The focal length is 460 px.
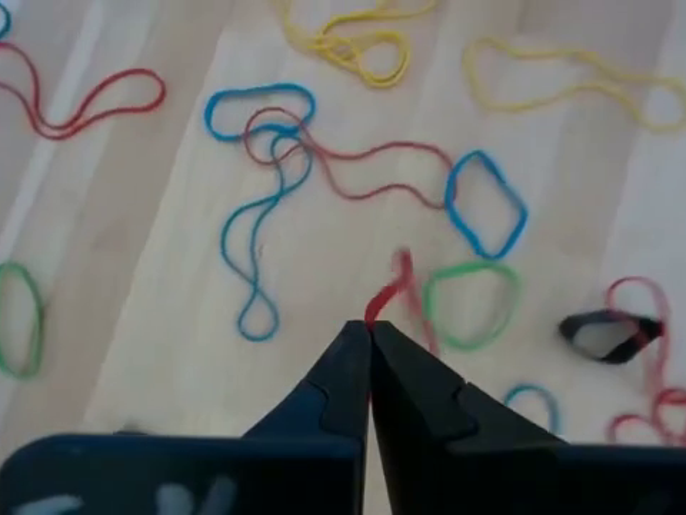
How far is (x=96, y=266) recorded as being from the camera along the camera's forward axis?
0.289 m

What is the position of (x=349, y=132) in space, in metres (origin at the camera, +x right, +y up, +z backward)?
(0.004, 0.082, -0.304)

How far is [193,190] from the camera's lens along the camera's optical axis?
29.6 centimetres

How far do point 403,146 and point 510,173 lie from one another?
71 mm

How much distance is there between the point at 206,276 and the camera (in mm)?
292

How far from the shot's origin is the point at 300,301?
0.293 meters

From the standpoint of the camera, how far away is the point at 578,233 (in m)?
0.304

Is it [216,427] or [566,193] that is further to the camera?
[566,193]

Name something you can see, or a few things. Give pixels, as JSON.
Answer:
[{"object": "red band", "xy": [390, 291]}]

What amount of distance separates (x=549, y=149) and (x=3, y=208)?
1.181ft

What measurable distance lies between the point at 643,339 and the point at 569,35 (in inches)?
7.87

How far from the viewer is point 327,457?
0.034 meters

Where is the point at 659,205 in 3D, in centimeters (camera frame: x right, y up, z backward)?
(20.1, 3.3, -30.8)

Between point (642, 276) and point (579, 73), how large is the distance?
13.7cm

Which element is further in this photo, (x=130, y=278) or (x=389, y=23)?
(x=389, y=23)

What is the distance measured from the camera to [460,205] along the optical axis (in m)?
0.302

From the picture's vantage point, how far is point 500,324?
0.296 meters
